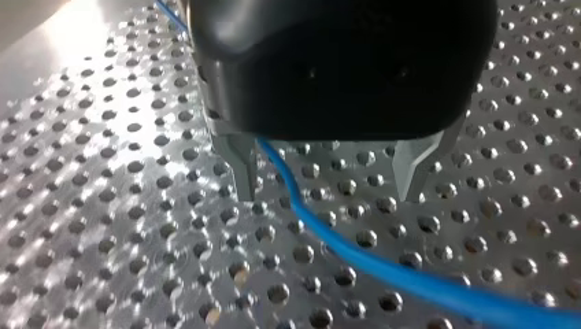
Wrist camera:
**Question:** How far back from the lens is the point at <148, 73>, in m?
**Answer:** 0.255

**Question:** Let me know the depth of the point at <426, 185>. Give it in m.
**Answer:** 0.193

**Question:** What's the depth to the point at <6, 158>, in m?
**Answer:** 0.228

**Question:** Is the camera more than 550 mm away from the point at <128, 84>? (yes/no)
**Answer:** No.

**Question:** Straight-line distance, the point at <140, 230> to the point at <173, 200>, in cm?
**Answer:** 2.0

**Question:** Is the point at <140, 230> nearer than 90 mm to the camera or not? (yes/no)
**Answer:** No.

